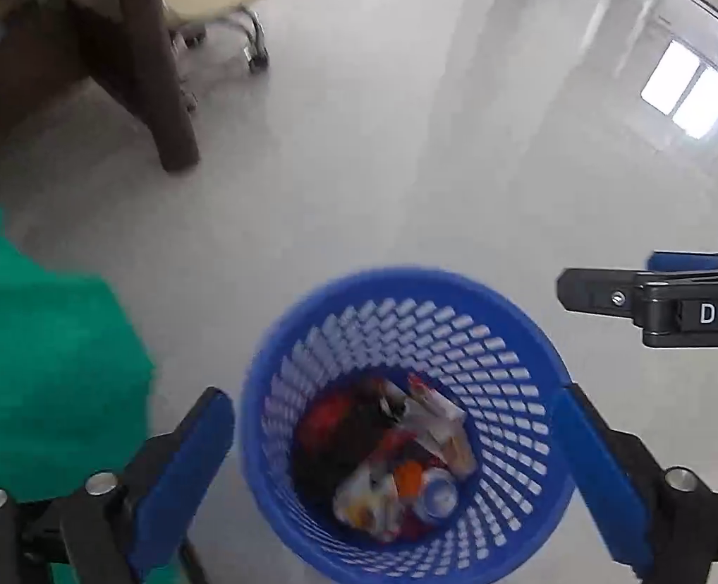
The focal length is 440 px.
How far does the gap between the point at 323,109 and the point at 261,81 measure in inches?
6.58

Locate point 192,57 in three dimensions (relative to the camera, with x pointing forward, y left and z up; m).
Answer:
(0.852, 0.399, 0.539)

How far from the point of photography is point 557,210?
29.11 inches

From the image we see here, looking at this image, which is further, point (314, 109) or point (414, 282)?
point (314, 109)

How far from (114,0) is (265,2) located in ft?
2.337

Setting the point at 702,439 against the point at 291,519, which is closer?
the point at 291,519

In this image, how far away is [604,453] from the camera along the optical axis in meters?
0.075

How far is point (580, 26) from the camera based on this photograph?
131.9cm

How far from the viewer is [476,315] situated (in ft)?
1.148

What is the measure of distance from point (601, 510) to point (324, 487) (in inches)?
14.93

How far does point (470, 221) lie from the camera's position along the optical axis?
69.6 cm

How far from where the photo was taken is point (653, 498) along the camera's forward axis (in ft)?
0.199

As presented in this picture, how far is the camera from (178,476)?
0.081 meters

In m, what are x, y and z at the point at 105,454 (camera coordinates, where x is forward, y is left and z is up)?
(0.132, 0.095, -0.060)

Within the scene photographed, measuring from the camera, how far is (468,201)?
28.30 inches

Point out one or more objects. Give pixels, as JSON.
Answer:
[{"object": "blue mesh trash basket", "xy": [317, 373]}]

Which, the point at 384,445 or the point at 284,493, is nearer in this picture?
the point at 284,493

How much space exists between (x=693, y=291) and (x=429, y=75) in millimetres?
970
